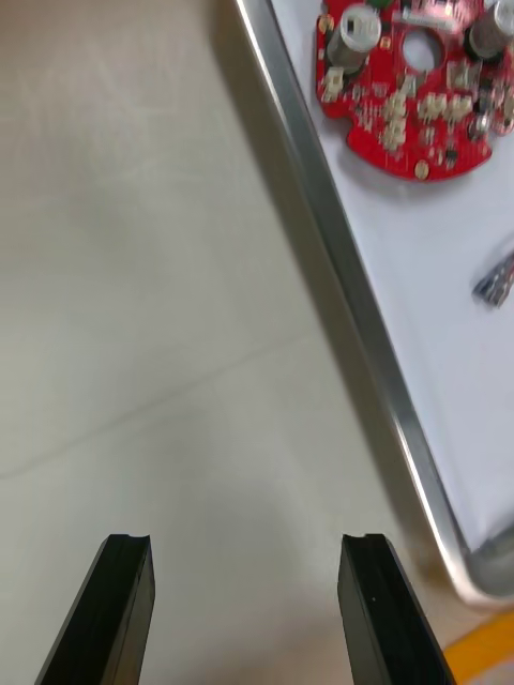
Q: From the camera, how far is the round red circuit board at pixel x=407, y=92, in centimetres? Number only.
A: 17.5
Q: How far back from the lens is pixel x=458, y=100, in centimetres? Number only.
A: 17.4
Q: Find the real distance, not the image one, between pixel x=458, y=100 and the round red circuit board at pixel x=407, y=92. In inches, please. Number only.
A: 0.8
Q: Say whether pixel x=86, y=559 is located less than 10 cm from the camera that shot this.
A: No
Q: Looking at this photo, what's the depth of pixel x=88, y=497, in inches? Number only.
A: 7.6
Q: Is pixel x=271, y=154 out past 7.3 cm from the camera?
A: Yes
